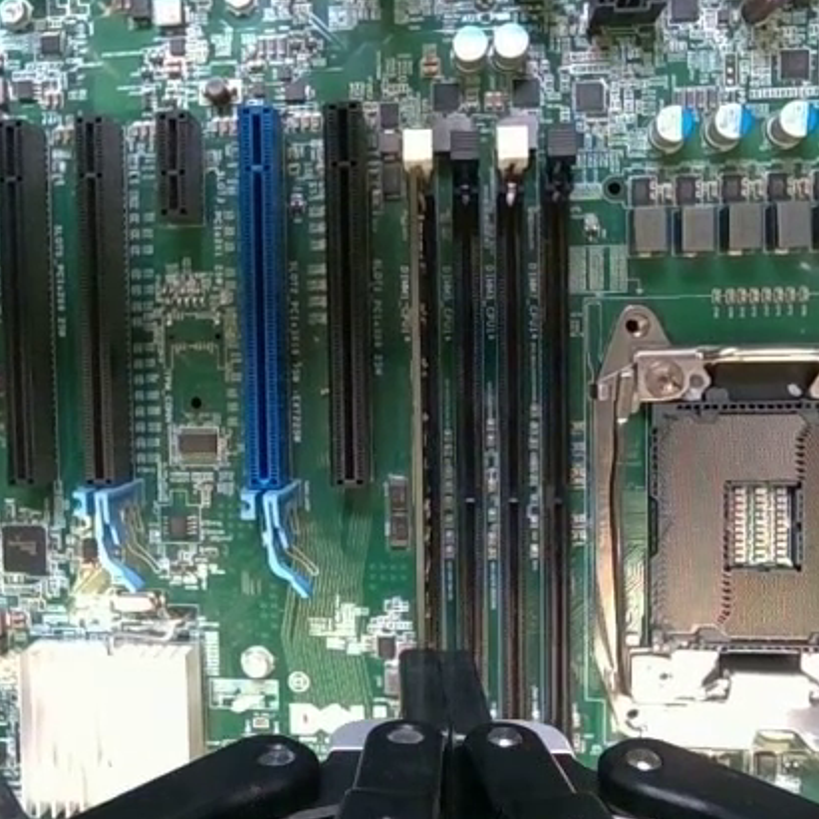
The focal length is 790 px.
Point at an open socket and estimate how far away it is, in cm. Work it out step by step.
Location: (768, 517)
Endpoints: (764, 347), (764, 732)
Apparent size = 732 - 347 = 385 px
Real size: about 8.8 cm
Distance from the camera = focal length * real size / apparent size = 790 * 8.8 / 385 = 18.1 cm
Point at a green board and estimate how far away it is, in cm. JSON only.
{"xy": [196, 369], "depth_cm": 19.7}
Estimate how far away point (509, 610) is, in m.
0.188
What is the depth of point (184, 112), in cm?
18.5
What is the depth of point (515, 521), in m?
0.187
